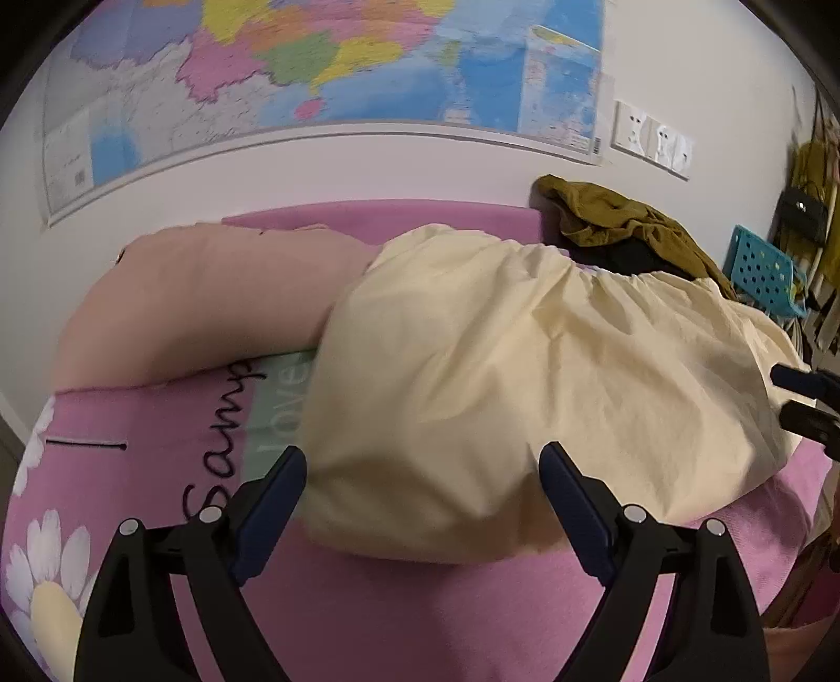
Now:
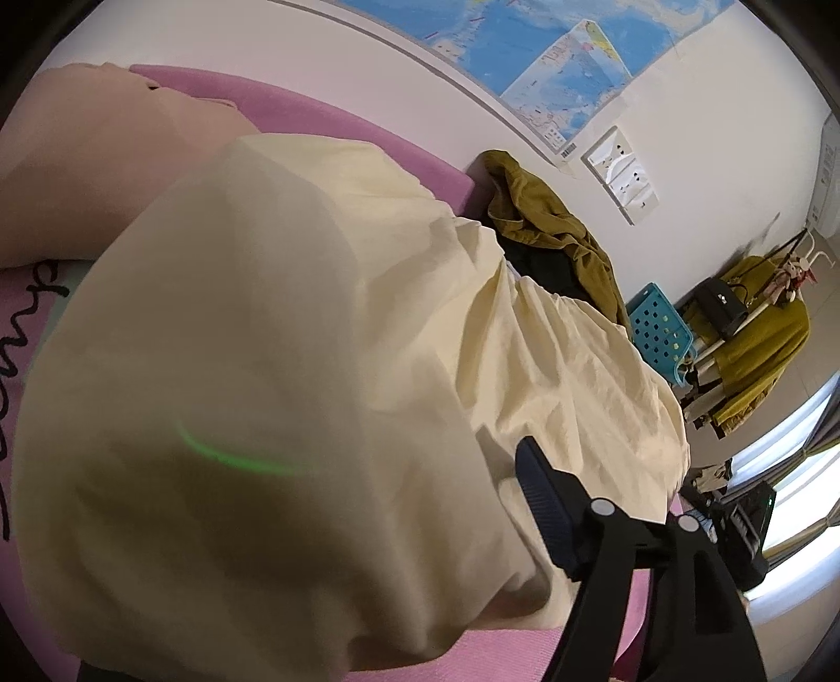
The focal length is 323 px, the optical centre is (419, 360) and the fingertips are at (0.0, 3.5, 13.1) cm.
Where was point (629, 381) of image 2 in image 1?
[716, 325]
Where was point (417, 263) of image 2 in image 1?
[488, 307]
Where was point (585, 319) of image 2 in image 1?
[664, 286]
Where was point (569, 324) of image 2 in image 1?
[648, 295]
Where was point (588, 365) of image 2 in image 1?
[673, 322]
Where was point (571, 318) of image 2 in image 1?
[650, 289]
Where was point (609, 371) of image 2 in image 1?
[694, 322]
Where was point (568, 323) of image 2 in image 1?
[648, 295]
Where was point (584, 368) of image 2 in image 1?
[669, 325]
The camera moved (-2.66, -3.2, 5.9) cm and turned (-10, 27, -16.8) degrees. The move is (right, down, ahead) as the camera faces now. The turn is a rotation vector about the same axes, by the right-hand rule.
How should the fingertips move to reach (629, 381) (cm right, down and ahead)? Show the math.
In image 1: (716, 325)
Lens distortion: too large to triangulate
Depth ≈ 23.4 cm
Right of the camera ≈ 18.0 cm
Down from the camera ≈ 1.8 cm
Offset = (right, down, depth) - fingertips = (18.0, 1.8, 23.4) - (0.0, 3.5, 13.1) = (18.0, -1.7, 10.3) cm
If I closed now, would that point be between the fingertips? no
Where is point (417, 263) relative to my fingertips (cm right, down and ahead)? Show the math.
In image 1: (488, 307)
Lens distortion: too large to triangulate
Depth ≈ 12.2 cm
Right of the camera = (x - centre x) * depth / focal length = (417 - 419) * 12.2 / 323 = -0.1 cm
Down from the camera = (y - centre y) * depth / focal length = (263 - 360) * 12.2 / 323 = -3.7 cm
Offset = (right, down, depth) - fingertips = (-0.1, -3.7, 12.2) - (0.0, 3.5, 13.1) = (-0.1, -7.2, -0.9) cm
If I closed now, would that point be between the fingertips? no
